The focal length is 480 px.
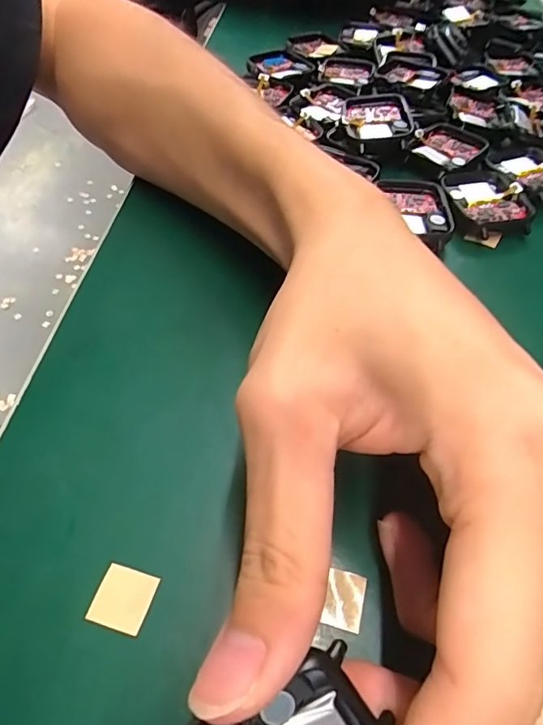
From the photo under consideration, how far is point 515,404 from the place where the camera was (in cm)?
9.2

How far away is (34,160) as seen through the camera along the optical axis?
1703mm

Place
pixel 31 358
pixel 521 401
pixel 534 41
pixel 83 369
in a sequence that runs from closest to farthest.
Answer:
pixel 521 401 < pixel 83 369 < pixel 534 41 < pixel 31 358

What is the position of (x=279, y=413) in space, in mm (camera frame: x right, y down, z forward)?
(2, 12, 109)

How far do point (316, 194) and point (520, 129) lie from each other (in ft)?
0.647

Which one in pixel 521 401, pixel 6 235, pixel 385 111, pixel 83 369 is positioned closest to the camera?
pixel 521 401

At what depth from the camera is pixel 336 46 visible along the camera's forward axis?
350 mm

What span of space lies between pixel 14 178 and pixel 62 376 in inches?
64.32

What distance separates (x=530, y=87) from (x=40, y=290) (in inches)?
47.56

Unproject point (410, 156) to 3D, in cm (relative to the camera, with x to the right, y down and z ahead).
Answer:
(7.8, -11.5, 26.9)

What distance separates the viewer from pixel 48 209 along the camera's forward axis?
1461mm

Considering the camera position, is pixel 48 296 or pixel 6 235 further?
pixel 6 235

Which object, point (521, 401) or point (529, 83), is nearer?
point (521, 401)

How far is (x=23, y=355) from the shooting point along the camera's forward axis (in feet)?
3.700

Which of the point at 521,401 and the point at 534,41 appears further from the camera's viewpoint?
the point at 534,41

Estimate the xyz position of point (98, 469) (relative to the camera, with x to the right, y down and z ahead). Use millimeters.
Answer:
(-57, 35, 157)

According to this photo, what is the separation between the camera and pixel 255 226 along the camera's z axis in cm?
17.9

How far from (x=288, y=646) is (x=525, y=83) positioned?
0.374 m

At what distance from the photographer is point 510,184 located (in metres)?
0.248

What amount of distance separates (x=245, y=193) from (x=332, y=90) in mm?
183

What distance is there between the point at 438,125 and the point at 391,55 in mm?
87

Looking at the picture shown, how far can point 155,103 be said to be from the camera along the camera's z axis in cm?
21.4

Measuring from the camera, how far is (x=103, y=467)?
15.8 cm
